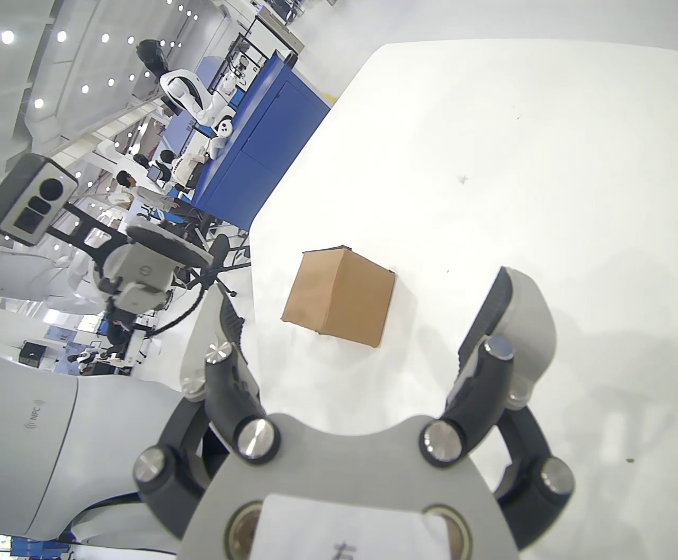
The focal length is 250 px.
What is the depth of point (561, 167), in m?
0.206
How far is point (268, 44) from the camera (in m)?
3.914
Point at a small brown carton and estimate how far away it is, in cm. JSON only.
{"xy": [339, 296], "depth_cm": 23.7}
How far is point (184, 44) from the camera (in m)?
4.442
